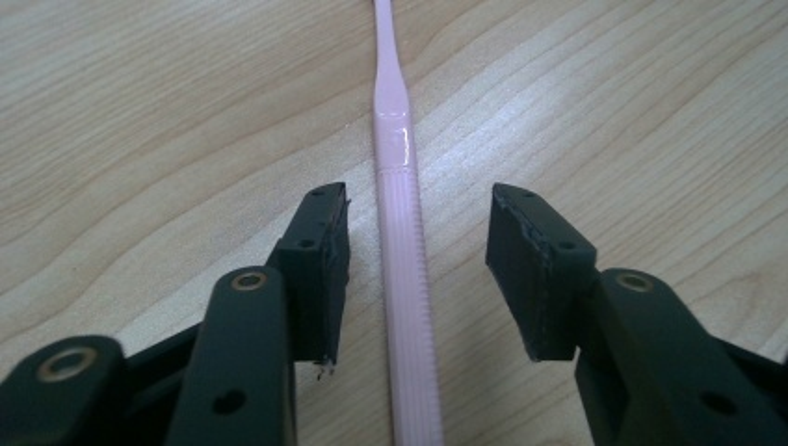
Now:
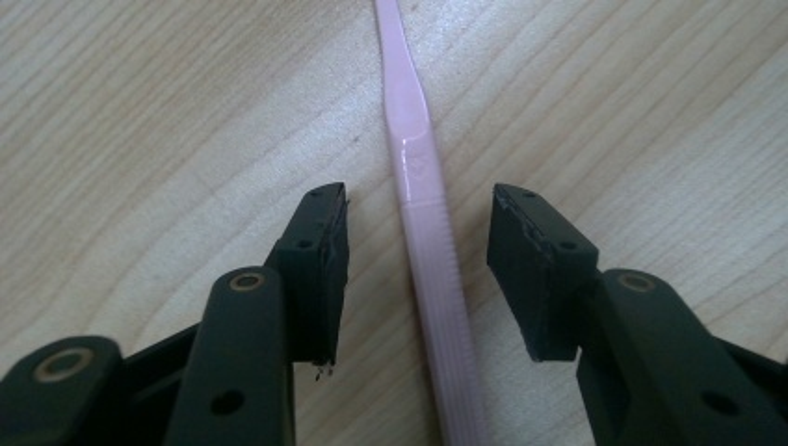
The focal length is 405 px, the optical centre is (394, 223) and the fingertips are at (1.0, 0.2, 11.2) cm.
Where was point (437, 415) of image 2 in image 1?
[400, 414]
